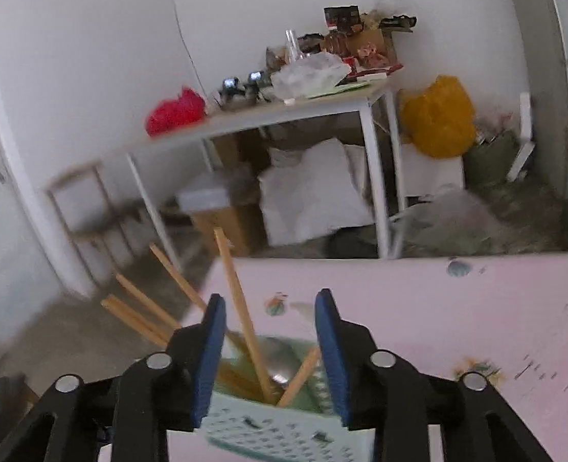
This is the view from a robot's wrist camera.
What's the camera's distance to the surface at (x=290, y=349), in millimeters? Approx. 242 millimeters.
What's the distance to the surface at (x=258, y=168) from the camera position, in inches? Approx. 71.8 inches.
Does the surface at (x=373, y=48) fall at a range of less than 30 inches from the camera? No.
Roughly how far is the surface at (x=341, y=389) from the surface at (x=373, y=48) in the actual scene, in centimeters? Approx. 173.0 centimeters.
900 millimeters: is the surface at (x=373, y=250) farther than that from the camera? Yes.
